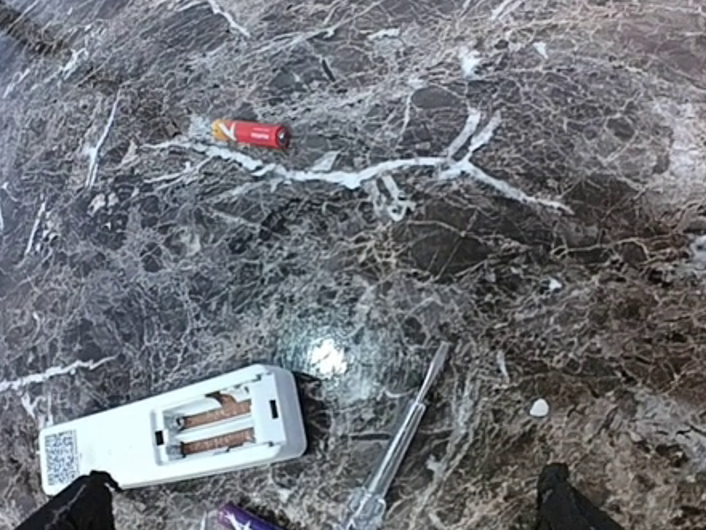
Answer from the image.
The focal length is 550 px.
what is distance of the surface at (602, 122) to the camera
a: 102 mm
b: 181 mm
b

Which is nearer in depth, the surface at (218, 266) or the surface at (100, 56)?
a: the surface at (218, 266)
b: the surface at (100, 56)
a

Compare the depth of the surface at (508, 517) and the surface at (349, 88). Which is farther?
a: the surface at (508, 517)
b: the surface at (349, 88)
b

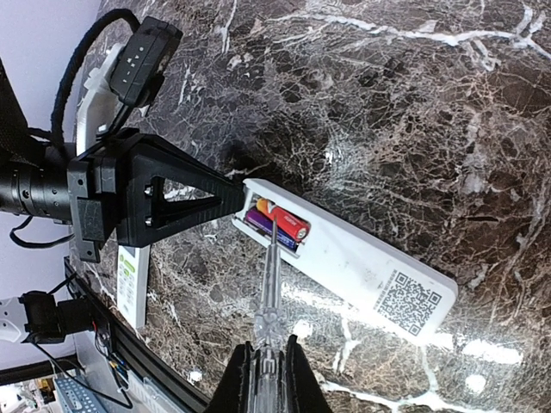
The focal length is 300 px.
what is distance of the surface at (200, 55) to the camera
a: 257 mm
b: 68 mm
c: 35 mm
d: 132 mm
a

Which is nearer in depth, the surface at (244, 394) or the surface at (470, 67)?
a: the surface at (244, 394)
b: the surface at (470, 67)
a

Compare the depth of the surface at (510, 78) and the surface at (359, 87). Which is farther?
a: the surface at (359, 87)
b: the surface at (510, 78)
a

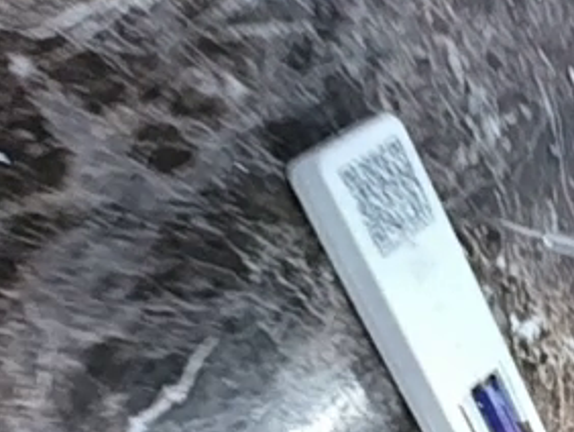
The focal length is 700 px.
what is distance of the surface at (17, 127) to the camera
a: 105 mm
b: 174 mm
b

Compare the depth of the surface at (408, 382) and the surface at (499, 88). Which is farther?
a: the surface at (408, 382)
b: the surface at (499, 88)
b

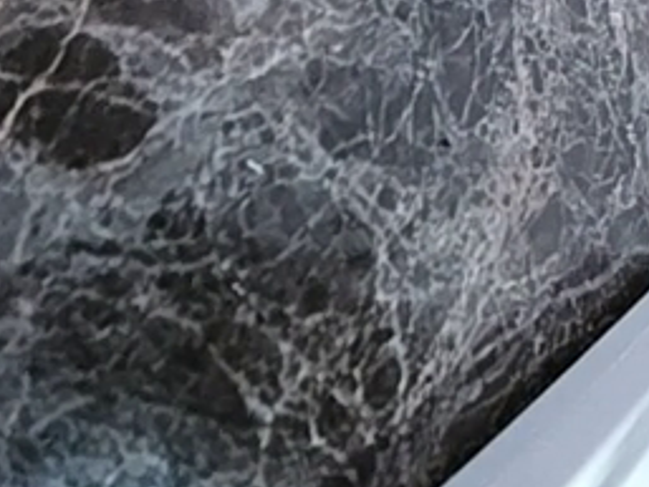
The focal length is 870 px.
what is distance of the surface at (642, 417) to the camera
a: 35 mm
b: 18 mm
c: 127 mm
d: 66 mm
c

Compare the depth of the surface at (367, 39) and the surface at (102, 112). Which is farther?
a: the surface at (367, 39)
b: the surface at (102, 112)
a

